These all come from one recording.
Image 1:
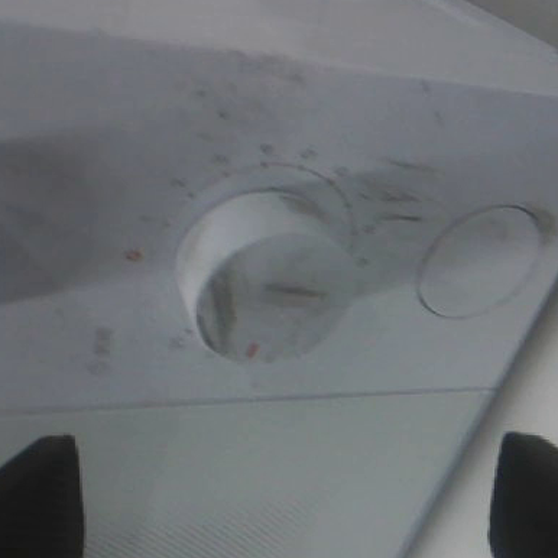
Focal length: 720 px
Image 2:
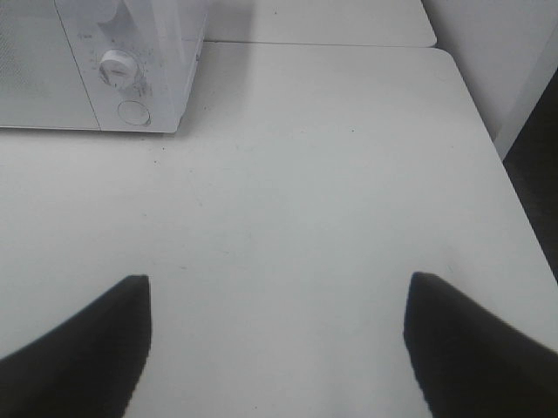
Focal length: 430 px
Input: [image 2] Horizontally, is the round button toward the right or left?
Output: left
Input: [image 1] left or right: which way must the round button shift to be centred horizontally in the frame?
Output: left
